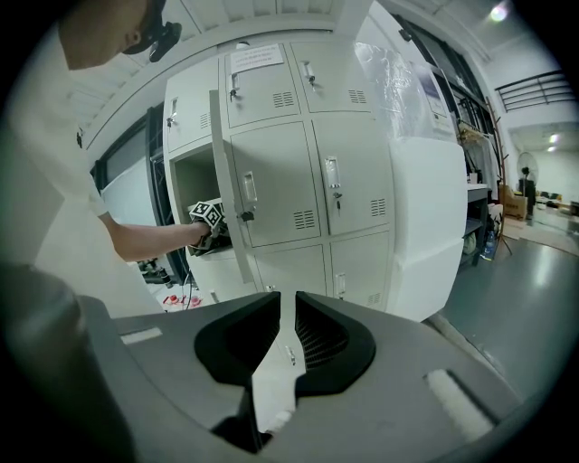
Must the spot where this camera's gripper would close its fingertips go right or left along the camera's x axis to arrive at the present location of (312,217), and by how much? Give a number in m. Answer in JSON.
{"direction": "right", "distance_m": 0.087}

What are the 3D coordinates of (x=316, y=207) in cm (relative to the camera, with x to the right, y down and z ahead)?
(9.1, -6.3, 46.4)

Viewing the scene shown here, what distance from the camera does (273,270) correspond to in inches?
20.28

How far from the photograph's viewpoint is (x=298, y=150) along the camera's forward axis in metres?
0.424

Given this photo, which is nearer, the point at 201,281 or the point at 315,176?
the point at 315,176

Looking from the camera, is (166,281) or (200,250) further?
(166,281)

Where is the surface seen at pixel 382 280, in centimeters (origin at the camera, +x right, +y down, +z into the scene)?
(42.5, 25.3, 53.4)

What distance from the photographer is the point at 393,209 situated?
1.529 ft

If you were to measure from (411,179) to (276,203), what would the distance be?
1.729 ft

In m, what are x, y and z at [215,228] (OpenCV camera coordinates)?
(-0.271, 0.009, 0.466)

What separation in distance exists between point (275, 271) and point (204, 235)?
296 millimetres

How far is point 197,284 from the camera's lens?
1.731 feet

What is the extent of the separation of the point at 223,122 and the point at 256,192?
0.962ft

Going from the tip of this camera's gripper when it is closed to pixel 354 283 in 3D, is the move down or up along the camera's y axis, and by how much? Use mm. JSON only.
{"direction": "down", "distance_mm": 196}

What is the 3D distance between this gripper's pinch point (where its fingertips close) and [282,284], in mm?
460

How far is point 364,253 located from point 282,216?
0.354 m

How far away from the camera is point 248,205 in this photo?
46.2cm

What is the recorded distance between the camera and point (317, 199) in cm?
45.8

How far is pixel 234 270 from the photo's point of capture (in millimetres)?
515

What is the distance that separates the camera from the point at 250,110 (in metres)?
0.391

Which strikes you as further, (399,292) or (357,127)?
(399,292)

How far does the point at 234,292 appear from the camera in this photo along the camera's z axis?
0.537 metres

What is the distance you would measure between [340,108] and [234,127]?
38.7cm

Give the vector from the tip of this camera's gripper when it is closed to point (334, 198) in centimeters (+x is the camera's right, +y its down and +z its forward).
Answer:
(16.0, -14.7, 34.7)

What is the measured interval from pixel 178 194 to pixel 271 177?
0.404 metres

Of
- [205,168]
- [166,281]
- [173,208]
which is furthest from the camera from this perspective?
[166,281]

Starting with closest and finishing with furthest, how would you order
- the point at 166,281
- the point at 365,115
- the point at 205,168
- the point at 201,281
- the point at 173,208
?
1. the point at 365,115
2. the point at 173,208
3. the point at 201,281
4. the point at 205,168
5. the point at 166,281
